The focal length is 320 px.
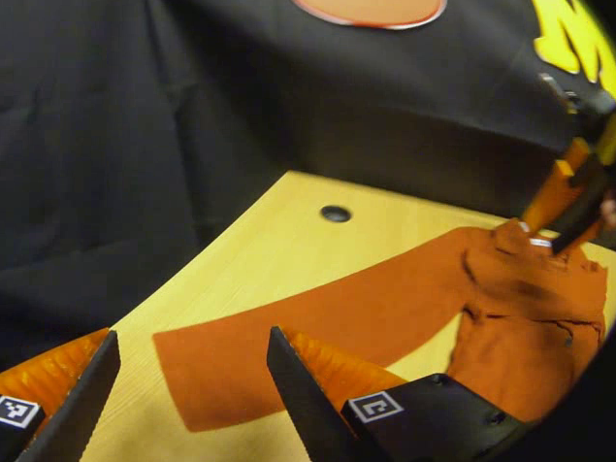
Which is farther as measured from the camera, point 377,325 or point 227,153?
point 227,153

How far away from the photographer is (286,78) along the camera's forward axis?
1.563 ft

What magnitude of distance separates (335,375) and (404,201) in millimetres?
505

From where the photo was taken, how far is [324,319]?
0.993ft

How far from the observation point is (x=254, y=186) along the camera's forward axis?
66.9 centimetres

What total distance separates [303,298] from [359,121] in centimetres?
35.2

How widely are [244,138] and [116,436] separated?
59.2cm

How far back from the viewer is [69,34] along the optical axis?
30.5cm

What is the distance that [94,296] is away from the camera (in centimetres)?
58.3

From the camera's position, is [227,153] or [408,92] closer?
[408,92]

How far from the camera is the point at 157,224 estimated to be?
2.000 feet

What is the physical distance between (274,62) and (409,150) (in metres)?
0.289

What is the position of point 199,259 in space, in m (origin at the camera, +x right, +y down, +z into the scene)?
(-0.134, 0.042, 0.369)

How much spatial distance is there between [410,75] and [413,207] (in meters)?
0.256

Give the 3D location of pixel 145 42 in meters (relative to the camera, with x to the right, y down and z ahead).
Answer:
(-0.267, -0.400, 0.413)

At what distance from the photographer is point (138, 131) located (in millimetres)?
485

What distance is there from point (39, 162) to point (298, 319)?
51.7 cm

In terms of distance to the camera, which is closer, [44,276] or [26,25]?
[26,25]

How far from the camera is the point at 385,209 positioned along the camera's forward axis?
0.538m

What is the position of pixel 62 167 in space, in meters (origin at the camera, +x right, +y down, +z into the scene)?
(-0.430, -0.128, 0.414)

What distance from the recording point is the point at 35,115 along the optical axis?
1.102 ft
